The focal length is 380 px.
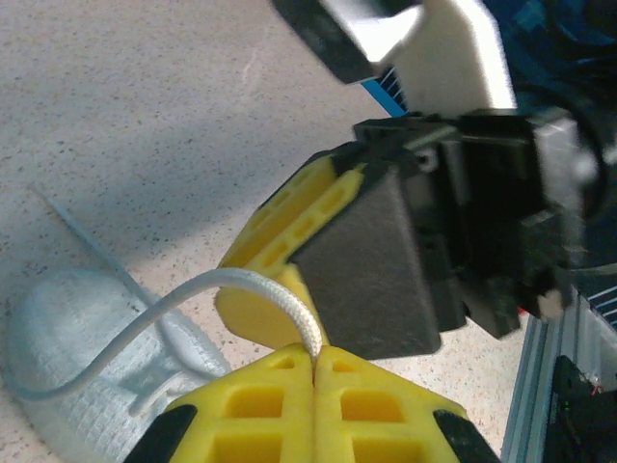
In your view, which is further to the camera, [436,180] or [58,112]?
[58,112]

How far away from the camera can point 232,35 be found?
514 millimetres

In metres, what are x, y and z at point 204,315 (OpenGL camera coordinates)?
(-0.075, -0.062, -0.273)

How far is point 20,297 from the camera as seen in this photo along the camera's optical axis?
0.219 metres

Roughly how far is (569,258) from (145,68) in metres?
0.409

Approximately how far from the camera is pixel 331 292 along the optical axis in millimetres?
103

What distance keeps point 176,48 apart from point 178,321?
13.37 inches

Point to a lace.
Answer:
(194, 288)

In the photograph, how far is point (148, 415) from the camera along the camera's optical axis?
17.9cm

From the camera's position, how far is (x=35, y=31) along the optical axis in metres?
0.334

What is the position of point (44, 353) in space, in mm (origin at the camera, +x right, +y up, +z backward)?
(-130, -60, -183)

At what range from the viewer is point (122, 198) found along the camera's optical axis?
11.42 inches

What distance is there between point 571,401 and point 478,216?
456 millimetres

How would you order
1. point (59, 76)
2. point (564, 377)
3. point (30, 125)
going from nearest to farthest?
1. point (30, 125)
2. point (59, 76)
3. point (564, 377)

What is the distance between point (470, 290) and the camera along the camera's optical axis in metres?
0.122

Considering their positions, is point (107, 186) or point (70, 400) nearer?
point (70, 400)

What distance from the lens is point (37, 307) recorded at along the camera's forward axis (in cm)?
19.3

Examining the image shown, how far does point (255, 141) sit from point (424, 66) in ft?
0.997
